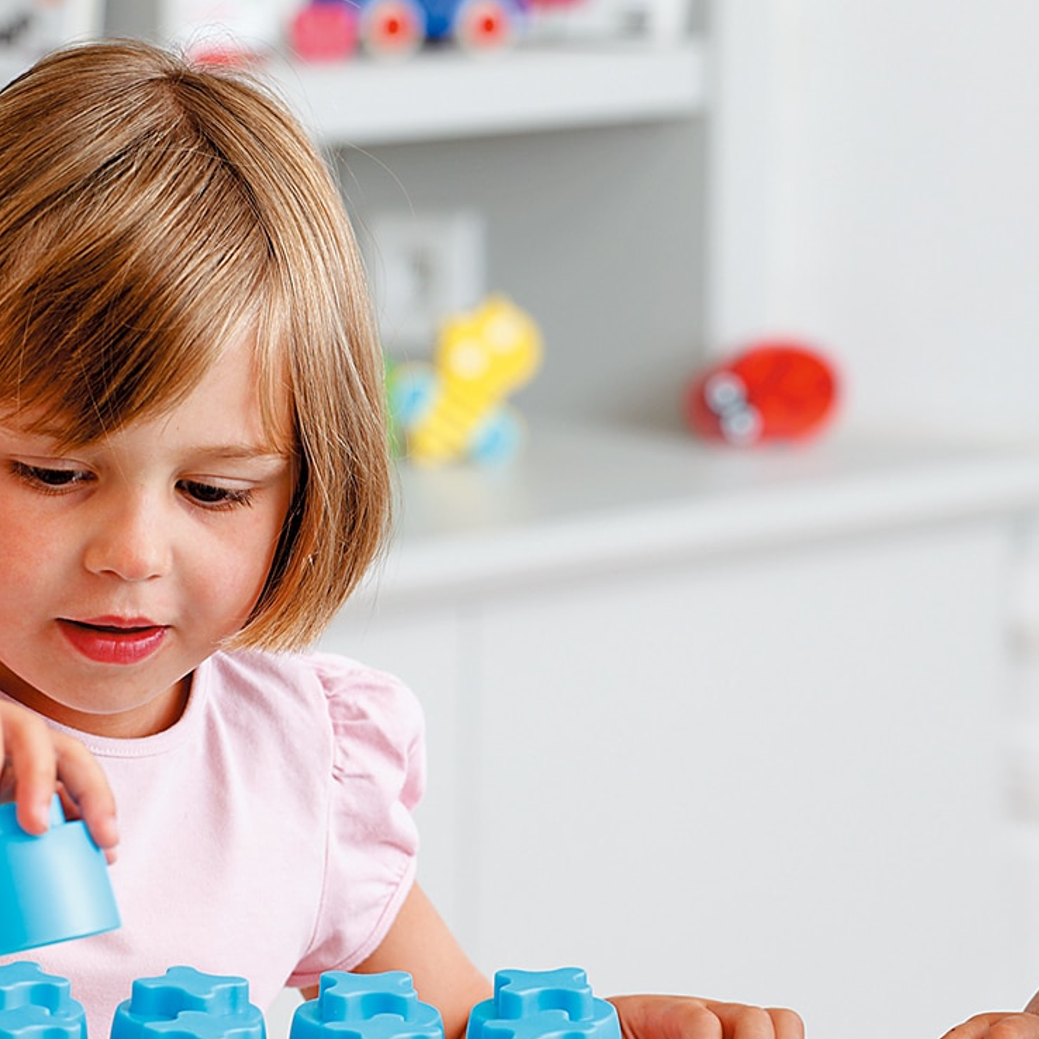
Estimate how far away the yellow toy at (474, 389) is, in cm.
363.4
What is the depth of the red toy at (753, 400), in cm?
374.3
